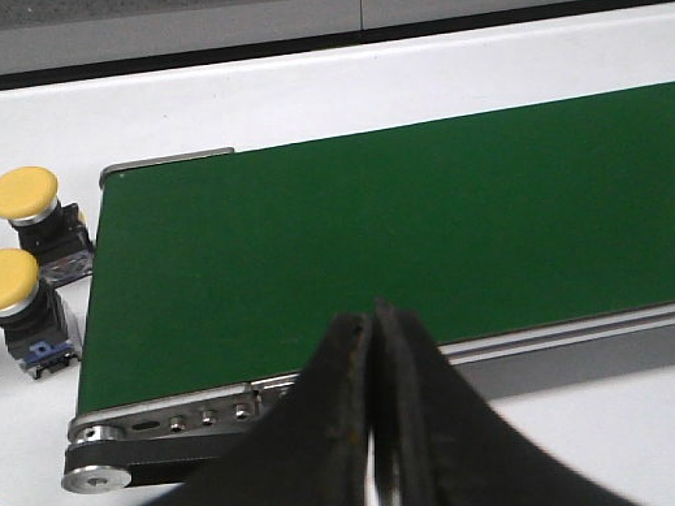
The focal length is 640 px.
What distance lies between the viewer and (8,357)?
1.290ft

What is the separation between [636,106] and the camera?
1.251 ft

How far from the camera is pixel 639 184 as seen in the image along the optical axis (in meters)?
0.346

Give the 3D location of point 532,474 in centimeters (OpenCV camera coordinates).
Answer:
(2.0, 2.3, 6.8)

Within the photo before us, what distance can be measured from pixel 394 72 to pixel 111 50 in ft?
0.781

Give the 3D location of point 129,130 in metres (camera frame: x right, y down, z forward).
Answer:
(-0.163, -0.096, 0.505)

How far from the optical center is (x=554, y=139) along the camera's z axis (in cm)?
37.0

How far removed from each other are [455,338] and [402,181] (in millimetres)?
102

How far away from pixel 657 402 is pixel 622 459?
0.040 m

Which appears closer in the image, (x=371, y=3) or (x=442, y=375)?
(x=442, y=375)

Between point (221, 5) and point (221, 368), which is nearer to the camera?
point (221, 368)

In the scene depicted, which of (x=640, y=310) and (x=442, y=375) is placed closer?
(x=442, y=375)

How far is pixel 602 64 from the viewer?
0.514 m

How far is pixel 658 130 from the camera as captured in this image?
36.7 cm

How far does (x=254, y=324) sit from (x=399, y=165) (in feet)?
0.414

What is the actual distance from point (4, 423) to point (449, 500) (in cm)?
36.7

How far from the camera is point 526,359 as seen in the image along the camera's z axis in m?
0.321

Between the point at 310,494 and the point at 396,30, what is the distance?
0.542 m

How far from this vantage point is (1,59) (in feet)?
1.745

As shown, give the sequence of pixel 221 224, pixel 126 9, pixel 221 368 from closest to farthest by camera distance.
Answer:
1. pixel 221 368
2. pixel 221 224
3. pixel 126 9

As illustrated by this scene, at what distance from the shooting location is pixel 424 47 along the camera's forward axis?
545 mm

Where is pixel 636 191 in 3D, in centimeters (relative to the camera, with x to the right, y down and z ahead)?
(16.4, -3.3, 34.2)

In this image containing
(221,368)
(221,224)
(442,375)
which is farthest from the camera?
(221,224)
